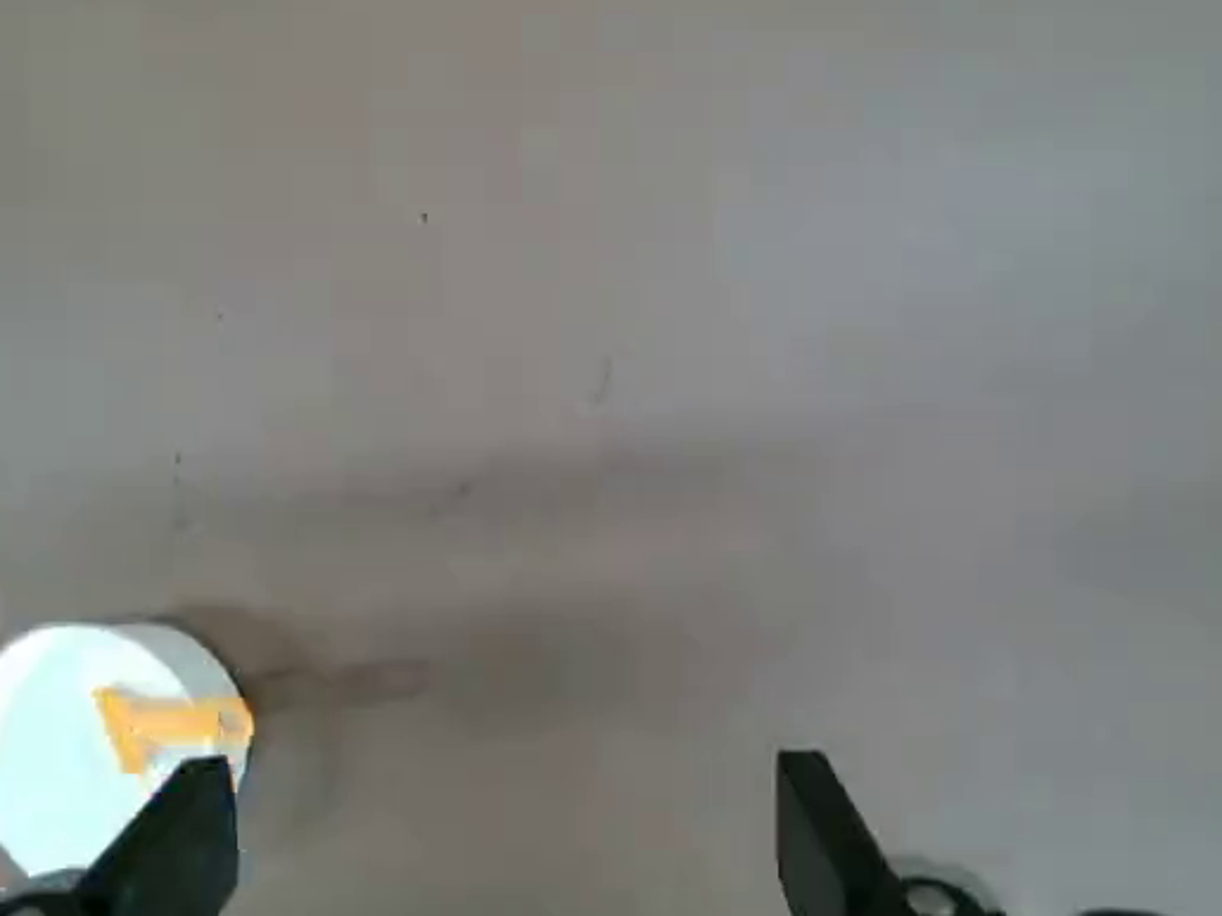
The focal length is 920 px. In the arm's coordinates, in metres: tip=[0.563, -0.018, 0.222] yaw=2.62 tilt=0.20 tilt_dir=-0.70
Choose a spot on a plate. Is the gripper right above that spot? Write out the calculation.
Plate: pixel (67, 755)
Going straight down, the gripper lands at: (650, 527)
Gap right in the picture ≈ -0.264 m
Gap up in the picture ≈ -0.110 m
Picture right, in the arm's axes = (cos(yaw), sin(yaw)) = (cos(2.62), sin(2.62)) = (-0.867, 0.498)
Picture up, in the arm's axes = (-sin(yaw), cos(yaw)) = (-0.498, -0.867)
Move = gap right × picture right + gap up × picture up = -0.264 × (-0.867, 0.498) + (-0.110) × (-0.498, -0.867) = (0.284, -0.036) m
Target = tip + move = (0.563, -0.018) + (0.284, -0.036) = (0.847, -0.054) m
Distance to move = √(0.284² + (-0.036)²) = 0.286 m
Lined up (within 0.02 m)? 0.286 ≥ 0.02, so no
